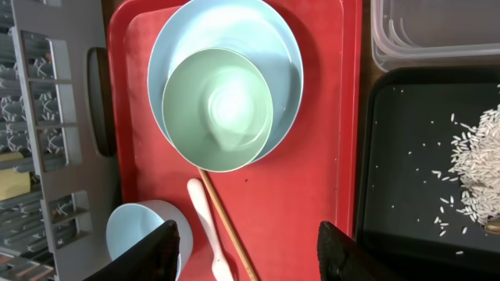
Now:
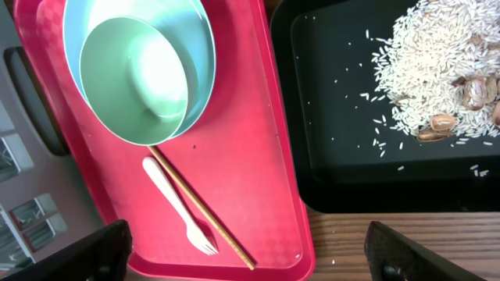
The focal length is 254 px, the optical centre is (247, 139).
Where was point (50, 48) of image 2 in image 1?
[131, 56]
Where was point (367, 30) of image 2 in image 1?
[453, 114]
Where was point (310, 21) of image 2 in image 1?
[398, 93]
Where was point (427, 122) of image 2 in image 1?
[498, 215]
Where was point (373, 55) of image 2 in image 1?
[454, 138]
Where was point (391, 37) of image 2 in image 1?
[477, 125]
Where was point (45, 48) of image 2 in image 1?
[126, 55]
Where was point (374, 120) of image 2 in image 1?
[441, 199]
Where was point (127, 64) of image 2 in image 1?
[205, 88]
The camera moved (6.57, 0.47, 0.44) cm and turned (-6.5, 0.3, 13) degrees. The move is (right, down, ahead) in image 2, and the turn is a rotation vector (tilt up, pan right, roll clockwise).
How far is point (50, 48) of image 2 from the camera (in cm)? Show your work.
In image 1: (131, 56)
Lens distortion: small
Without the rotation = (131, 56) rotated by (6.5, -0.3, -13) degrees = (105, 53)
Disparity in x = 105 - 50 = 55 px
Pixels from centre = 105 - 247 = -142 px
Depth = (focal length × move right - pixels from centre × move ahead) / disparity = (254 × 6.57 - (-142) × 0.44) / 55 = (1668.78 - (-62.48)) / 55 = 1731.26 / 55 = 31.5 cm
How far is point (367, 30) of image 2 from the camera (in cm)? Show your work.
In image 1: (453, 114)
Lens distortion: small
Without the rotation = (453, 114) rotated by (6.5, -0.3, -13) degrees = (442, 38)
Disparity in x = 442 - 367 = 75 px
Pixels from centre = 442 - 247 = 195 px
Depth = (focal length × move right - pixels from centre × move ahead) / disparity = (254 × 6.57 - 195 × 0.44) / 75 = (1668.78 - 85.8) / 75 = 1582.98 / 75 = 21.1 cm
